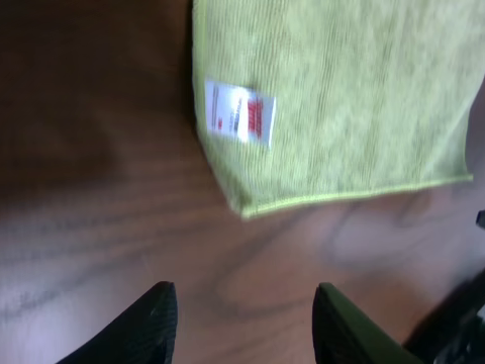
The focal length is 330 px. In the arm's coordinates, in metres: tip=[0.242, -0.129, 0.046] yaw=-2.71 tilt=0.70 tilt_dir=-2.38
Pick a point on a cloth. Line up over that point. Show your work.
Cloth: pixel (368, 66)
Spot straight below the gripper: (150, 232)
Gap right in the picture ~ 0.146 m
Gap up in the picture ~ 0.079 m
Picture right, in the arm's axes = (cos(yaw), sin(yaw)) = (cos(-2.71), sin(-2.71)) = (-0.908, -0.418)
Picture up, in the arm's axes = (-sin(yaw), cos(yaw)) = (0.418, -0.908)
Move = gap right * picture right + gap up * picture up = 0.146 * (-0.908, -0.418) + 0.079 * (0.418, -0.908) = (-0.100, -0.133) m
Goal = tip + move = (0.242, -0.129) + (-0.100, -0.133) = (0.142, -0.262) m
Distance to move = sqrt((-0.100)**2 + (-0.133)**2) = 0.166 m
Lined up before moving (within 0.02 m)? 0.166 >= 0.02, so no
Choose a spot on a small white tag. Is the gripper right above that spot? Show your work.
Small white tag: pixel (240, 110)
Spot straight below the gripper: (150, 232)
Gap right in the picture ~ 0.044 m
Gap up in the picture ~ 0.051 m
Picture right, in the arm's axes = (cos(yaw), sin(yaw)) = (cos(-2.71), sin(-2.71)) = (-0.908, -0.418)
Picture up, in the arm's axes = (-sin(yaw), cos(yaw)) = (0.418, -0.908)
Move = gap right * picture right + gap up * picture up = 0.044 * (-0.908, -0.418) + 0.051 * (0.418, -0.908) = (-0.019, -0.065) m
Goal = tip + move = (0.242, -0.129) + (-0.019, -0.065) = (0.223, -0.194) m
Distance to move = sqrt((-0.019)**2 + (-0.065)**2) = 0.068 m
Lined up (within 0.02 m)? 0.068 >= 0.02, so no
